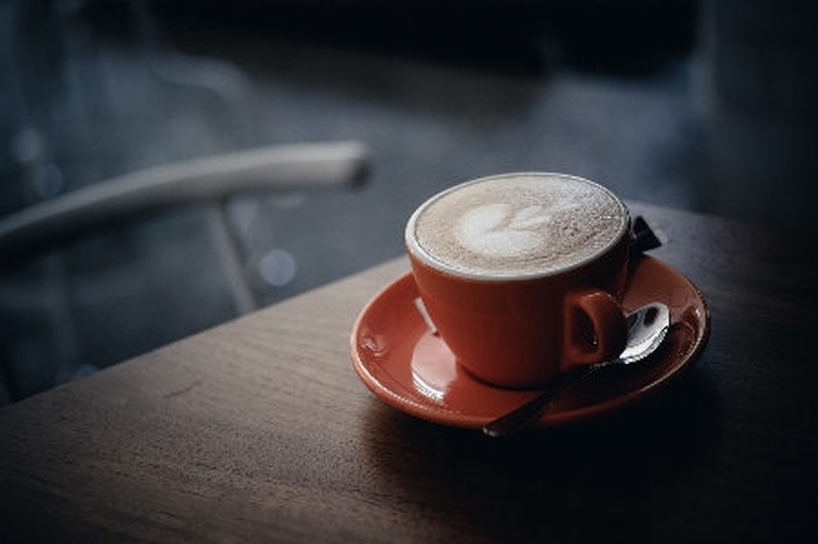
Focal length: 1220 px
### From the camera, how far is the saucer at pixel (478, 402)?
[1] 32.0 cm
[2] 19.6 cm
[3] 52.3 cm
3

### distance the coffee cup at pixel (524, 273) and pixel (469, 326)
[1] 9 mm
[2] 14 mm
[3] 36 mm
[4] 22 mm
3

